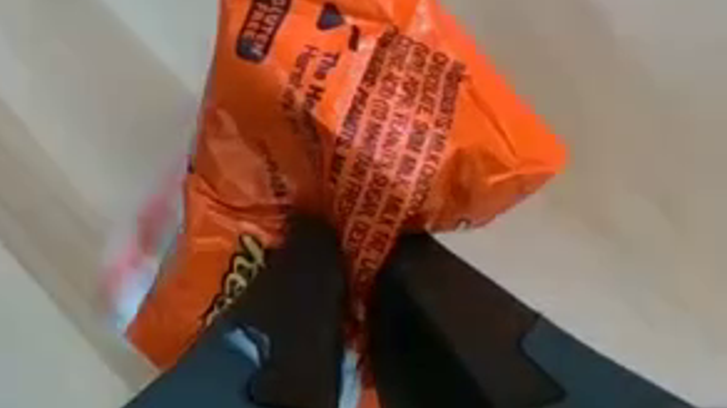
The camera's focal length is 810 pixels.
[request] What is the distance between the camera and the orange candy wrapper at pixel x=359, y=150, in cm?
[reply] 9.1 centimetres.
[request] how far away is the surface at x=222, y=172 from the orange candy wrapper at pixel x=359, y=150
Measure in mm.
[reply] 21 millimetres.
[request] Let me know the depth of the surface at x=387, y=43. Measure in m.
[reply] 0.096 metres.
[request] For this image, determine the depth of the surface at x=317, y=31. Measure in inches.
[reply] 3.7 inches.
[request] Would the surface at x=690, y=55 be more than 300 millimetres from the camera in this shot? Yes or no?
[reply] No.
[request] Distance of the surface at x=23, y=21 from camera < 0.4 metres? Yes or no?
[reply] Yes.
